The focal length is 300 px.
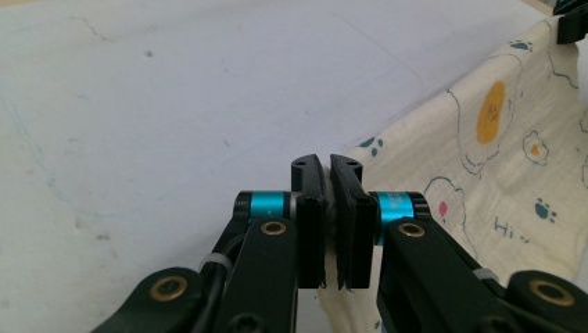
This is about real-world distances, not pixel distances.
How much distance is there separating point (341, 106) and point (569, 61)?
0.184 meters

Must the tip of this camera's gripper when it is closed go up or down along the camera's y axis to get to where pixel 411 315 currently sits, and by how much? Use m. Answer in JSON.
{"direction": "down", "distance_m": 0.025}

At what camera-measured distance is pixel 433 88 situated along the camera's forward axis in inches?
10.84

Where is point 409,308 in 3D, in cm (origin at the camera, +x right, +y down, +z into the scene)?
(2.5, 3.1, 6.5)

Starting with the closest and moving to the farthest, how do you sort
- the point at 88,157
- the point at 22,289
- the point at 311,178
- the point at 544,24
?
1. the point at 311,178
2. the point at 22,289
3. the point at 88,157
4. the point at 544,24

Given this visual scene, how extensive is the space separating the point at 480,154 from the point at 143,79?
9.52 inches

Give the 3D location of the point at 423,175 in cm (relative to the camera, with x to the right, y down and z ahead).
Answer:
(7.6, 0.5, 17.8)

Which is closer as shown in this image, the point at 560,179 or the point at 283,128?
the point at 283,128

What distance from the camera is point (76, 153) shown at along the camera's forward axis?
0.555 feet

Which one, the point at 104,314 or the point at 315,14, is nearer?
the point at 104,314

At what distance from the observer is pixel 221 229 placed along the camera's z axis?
0.161 m

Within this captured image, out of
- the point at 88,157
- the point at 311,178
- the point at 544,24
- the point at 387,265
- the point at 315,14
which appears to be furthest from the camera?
the point at 315,14

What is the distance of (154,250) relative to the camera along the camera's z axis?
0.487 feet

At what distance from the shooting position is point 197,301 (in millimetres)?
53

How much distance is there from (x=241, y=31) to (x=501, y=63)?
20.2 cm

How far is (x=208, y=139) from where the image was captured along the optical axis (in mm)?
193

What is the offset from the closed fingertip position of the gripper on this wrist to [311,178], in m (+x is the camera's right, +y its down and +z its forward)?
(-0.004, -0.004, -0.020)

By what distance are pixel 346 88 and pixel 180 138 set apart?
0.452ft

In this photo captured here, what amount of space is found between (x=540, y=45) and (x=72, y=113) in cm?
31.8

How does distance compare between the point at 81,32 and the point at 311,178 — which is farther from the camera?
the point at 81,32

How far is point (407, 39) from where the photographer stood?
318mm

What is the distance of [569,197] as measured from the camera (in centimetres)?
22.7

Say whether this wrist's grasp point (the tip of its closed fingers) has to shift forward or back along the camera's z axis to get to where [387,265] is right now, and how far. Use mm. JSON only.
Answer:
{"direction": "back", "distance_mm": 42}

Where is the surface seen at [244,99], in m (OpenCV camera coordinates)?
(-0.036, -0.049, 0.219)

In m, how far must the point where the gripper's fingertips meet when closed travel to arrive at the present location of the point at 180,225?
0.086

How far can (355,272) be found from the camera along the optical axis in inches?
3.26

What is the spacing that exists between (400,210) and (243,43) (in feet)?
0.733
